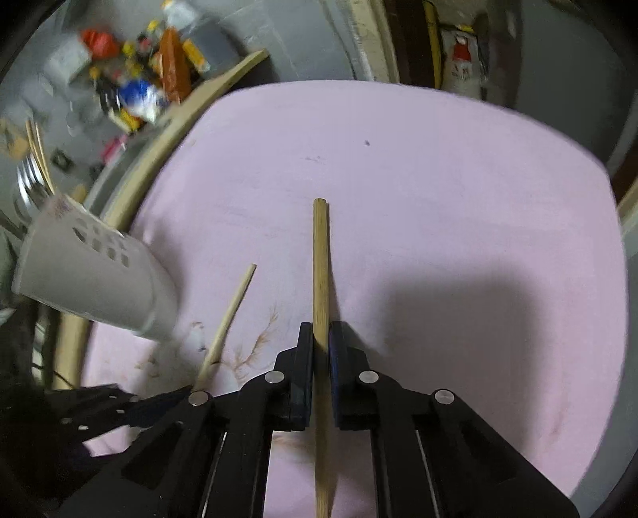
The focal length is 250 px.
Prompt: Seen from the camera, which is farther off, the spot at column 270, row 220 or the spot at column 394, row 349?
Response: Comparing the spot at column 394, row 349 and the spot at column 270, row 220, the more distant object is the spot at column 270, row 220.

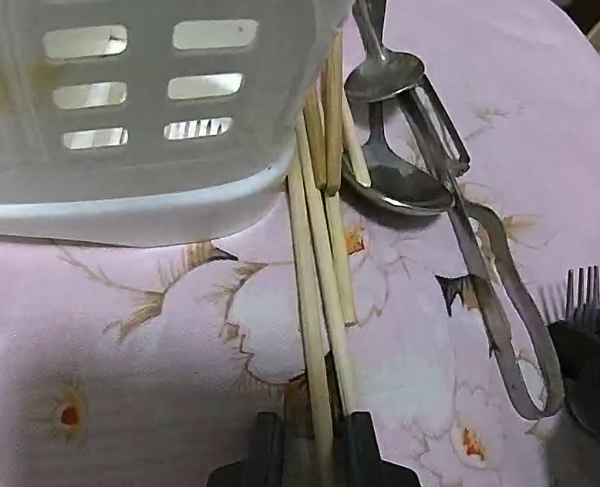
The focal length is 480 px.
Prompt: Seen from the camera, which is farther off, the spot at column 574, row 319 or the spot at column 491, row 78?
Response: Comparing the spot at column 491, row 78 and the spot at column 574, row 319, the more distant object is the spot at column 491, row 78.

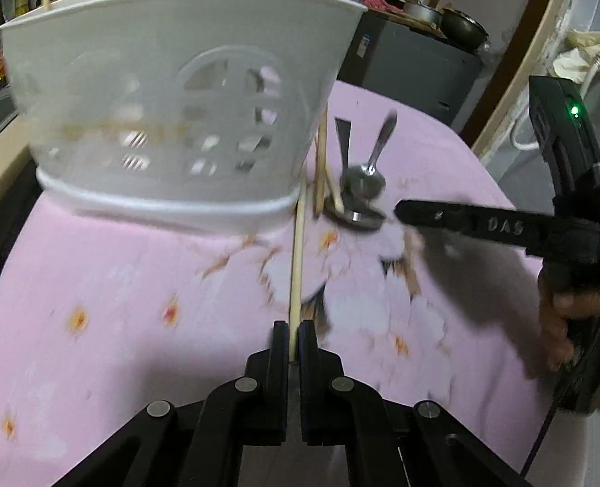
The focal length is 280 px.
Prompt: Seen from the camera, which is farther off, the spot at column 321, row 185 or the spot at column 363, row 335?
Response: Comparing the spot at column 363, row 335 and the spot at column 321, row 185, the more distant object is the spot at column 321, row 185.

